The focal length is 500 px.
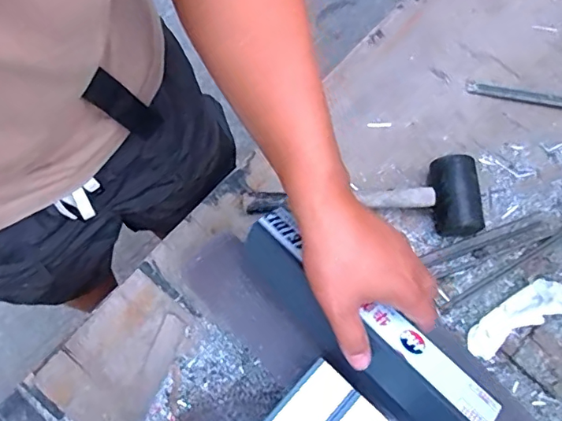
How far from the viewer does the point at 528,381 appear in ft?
2.031

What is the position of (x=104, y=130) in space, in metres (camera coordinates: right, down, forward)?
(-0.186, -0.085, 0.531)

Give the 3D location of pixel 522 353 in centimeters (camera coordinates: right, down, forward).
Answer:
(30.1, 17.8, 62.7)

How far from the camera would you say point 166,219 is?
793mm

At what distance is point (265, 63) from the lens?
37.6cm

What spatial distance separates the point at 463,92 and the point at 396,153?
13.8cm

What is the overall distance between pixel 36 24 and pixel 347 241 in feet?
0.857

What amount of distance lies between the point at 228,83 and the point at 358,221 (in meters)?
0.153

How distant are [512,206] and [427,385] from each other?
1.170 feet

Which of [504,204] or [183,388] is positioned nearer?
[183,388]

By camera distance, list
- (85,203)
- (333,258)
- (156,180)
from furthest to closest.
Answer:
(156,180)
(85,203)
(333,258)

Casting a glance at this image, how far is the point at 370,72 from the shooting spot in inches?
28.91

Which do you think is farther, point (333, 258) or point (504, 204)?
point (504, 204)

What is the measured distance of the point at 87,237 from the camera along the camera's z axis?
72.7cm

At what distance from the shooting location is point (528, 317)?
0.635 meters

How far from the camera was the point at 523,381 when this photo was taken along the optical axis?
620 mm

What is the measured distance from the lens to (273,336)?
55.8 cm

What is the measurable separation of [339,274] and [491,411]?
0.564ft

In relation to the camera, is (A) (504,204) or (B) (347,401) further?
(A) (504,204)

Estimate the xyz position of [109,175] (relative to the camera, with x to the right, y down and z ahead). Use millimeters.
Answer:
(-212, -44, 621)

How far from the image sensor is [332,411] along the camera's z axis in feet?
1.521

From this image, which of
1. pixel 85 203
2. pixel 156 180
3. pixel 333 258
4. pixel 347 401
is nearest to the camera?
pixel 333 258

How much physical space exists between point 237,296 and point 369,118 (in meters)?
0.324
